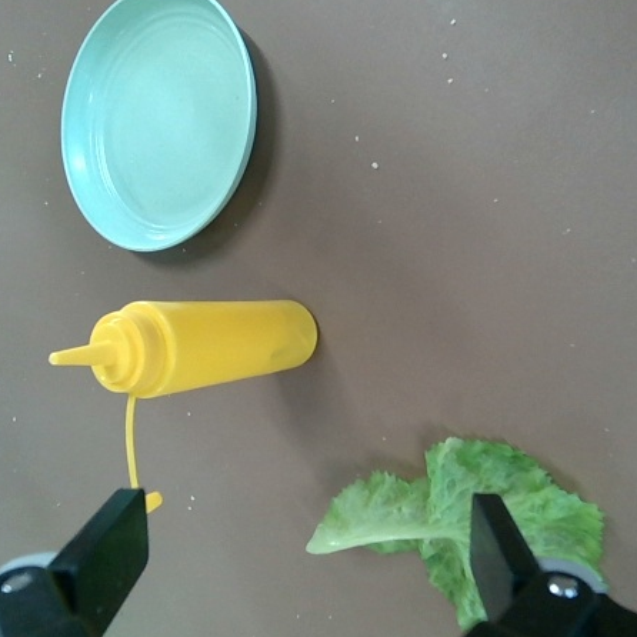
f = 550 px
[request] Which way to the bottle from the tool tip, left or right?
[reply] left
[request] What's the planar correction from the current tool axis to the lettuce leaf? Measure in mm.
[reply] 34 right, 89 down
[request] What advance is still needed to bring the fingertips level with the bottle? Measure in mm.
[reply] 98
